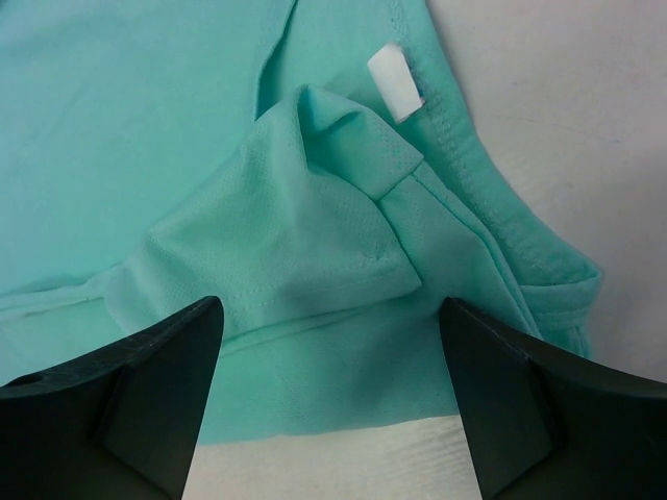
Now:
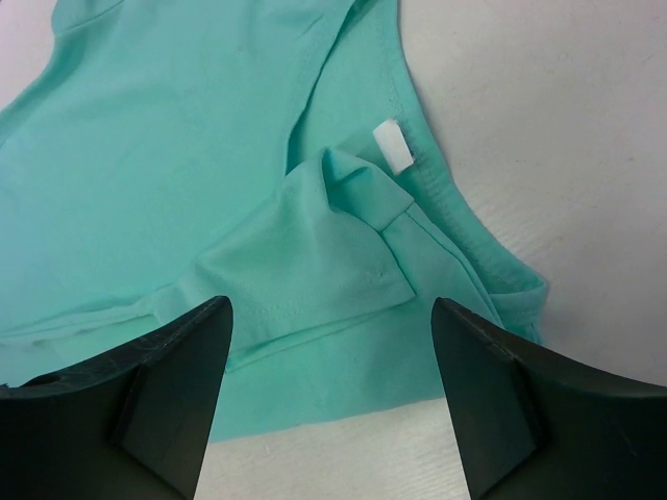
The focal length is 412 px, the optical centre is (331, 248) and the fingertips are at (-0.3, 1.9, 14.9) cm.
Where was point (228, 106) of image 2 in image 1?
[188, 39]
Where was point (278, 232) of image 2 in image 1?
[245, 200]
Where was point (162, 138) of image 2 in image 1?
[111, 81]
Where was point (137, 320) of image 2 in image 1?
[88, 303]
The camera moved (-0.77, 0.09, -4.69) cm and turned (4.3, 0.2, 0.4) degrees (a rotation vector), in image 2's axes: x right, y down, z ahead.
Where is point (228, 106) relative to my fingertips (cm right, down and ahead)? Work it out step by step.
Match in image 1: (188, 39)
Lens distortion: small
Without the rotation = (188, 39) rotated by (-4.3, -0.2, -0.4) degrees = (190, 77)
Parallax in x = 190 - 228 = -38 px
Pixels from centre = 190 - 331 = -141 px
Depth = (focal length · move right - pixels from centre · move ahead) / parallax = (412 · (-0.77) - (-141) · (-4.69)) / (-38) = (-317.24 - 661.29) / (-38) = -978.53 / (-38) = 25.8 cm
Right of the camera = (x - centre x) · depth / focal length = (228 - 331) · 25.8 / 412 = -6.5 cm
Down from the camera = (y - centre y) · depth / focal length = (106 - 248) · 25.8 / 412 = -8.9 cm
Offset = (right, down, depth) - fingertips = (-6.5, -8.9, 25.8) - (-0.3, 1.9, 14.9) = (-6.2, -10.8, 10.9) cm
Between the fingers? no
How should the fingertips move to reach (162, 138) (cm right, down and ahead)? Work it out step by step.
Match in image 1: (111, 81)
Lens distortion: small
Without the rotation = (111, 81) rotated by (-4.3, -0.2, -0.4) degrees = (114, 117)
Parallax in x = 114 - 162 = -48 px
Pixels from centre = 114 - 331 = -217 px
Depth = (focal length · move right - pixels from centre · move ahead) / parallax = (412 · (-0.77) - (-217) · (-4.69)) / (-48) = (-317.24 - 1017.73) / (-48) = -1334.97 / (-48) = 27.8 cm
Right of the camera ≈ -11.6 cm
Down from the camera ≈ -7.6 cm
Offset = (right, down, depth) - fingertips = (-11.6, -7.6, 27.8) - (-0.3, 1.9, 14.9) = (-11.3, -9.5, 12.9) cm
Between the fingers? no
